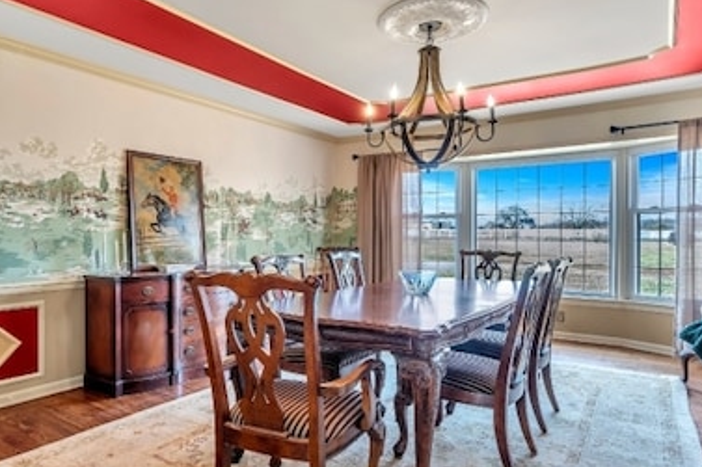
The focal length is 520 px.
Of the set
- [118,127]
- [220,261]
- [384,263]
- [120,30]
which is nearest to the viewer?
[120,30]

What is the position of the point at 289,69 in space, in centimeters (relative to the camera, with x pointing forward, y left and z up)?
(419, 50, 128)

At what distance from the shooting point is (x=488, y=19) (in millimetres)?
3301

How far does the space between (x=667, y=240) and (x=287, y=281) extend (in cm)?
467

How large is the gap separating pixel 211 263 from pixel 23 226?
174 cm

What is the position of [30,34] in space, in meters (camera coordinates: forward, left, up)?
(3.29, 2.06, 1.27)

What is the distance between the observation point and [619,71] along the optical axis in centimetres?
439

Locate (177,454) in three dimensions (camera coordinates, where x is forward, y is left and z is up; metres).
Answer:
(2.55, 0.89, -1.14)

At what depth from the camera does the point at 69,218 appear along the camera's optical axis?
146 inches

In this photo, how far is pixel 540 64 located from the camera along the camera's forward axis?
4.13 meters

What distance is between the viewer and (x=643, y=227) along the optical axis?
17.2 ft

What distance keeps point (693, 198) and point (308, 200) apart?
3777 millimetres

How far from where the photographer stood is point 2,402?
10.6 feet

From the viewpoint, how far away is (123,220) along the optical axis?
407cm

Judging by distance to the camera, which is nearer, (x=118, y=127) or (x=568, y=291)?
(x=118, y=127)

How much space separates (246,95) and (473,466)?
3.61m

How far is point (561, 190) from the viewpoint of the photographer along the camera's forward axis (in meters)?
5.64

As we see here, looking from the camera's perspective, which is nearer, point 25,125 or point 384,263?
point 25,125

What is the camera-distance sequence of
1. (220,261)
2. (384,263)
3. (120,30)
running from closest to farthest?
(120,30) < (220,261) < (384,263)

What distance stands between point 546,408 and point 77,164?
367 cm

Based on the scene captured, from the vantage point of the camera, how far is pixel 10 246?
335 centimetres

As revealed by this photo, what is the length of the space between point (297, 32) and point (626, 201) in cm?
365

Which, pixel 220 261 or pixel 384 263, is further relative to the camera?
pixel 384 263
